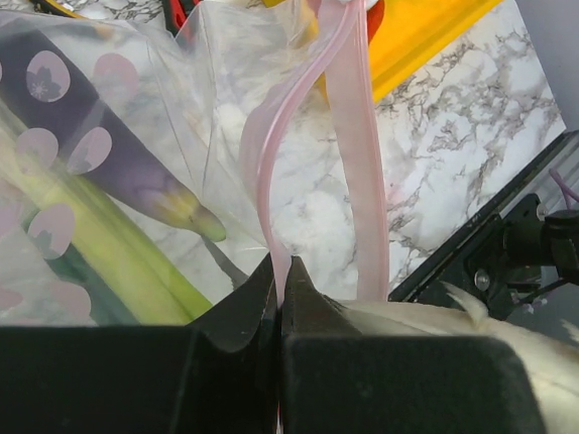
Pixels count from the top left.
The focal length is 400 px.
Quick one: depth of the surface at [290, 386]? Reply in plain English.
1.2 in from the camera.
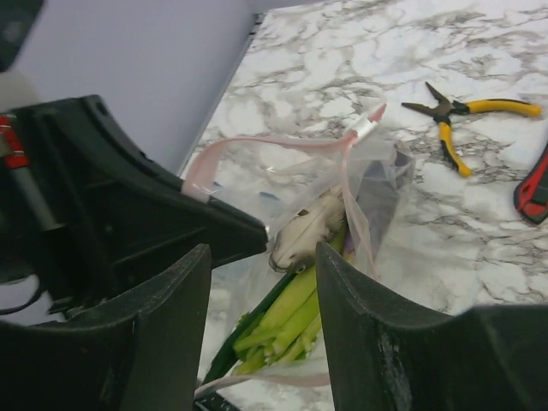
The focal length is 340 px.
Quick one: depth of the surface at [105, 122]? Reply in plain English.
6.6 in from the camera.
